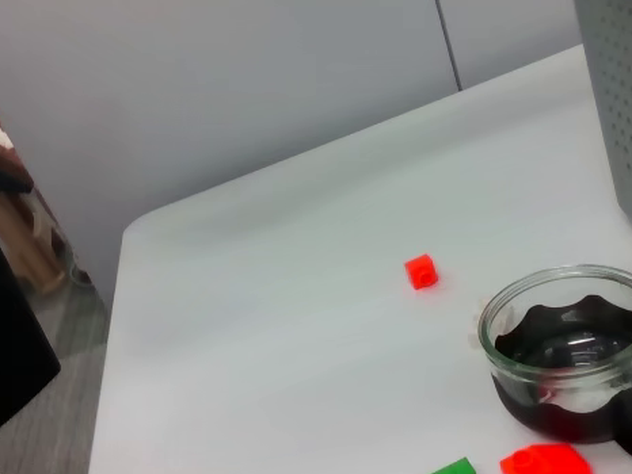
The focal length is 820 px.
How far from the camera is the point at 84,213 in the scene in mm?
795

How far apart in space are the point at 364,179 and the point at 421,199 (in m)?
0.074

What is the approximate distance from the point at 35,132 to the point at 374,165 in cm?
31.8

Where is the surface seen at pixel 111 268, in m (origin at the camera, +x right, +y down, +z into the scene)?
(-0.203, 0.032, 0.822)

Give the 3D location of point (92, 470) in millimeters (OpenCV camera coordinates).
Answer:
(-123, 129, 456)

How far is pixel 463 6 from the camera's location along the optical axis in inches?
29.29

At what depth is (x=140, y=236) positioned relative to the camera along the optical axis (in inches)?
27.92

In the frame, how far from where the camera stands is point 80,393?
1.982m

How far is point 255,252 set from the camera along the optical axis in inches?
23.96

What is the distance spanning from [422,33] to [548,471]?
0.505 meters

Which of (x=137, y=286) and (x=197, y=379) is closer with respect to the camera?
(x=197, y=379)

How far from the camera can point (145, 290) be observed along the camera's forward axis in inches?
24.42

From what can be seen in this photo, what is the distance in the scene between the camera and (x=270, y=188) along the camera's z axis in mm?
697

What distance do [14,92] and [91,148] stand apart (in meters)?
0.080

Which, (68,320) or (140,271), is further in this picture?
(68,320)

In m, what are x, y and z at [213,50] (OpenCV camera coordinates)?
(-0.091, -0.165, 0.733)

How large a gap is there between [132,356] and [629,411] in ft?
1.081

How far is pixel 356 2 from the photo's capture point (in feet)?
2.402

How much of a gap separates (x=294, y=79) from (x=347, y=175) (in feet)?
0.451

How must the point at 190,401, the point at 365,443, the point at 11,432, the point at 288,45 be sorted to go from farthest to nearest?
the point at 11,432, the point at 288,45, the point at 190,401, the point at 365,443

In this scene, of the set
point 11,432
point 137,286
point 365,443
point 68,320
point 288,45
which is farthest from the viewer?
point 68,320

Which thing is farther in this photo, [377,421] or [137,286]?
[137,286]

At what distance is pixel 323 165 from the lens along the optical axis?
27.51 inches
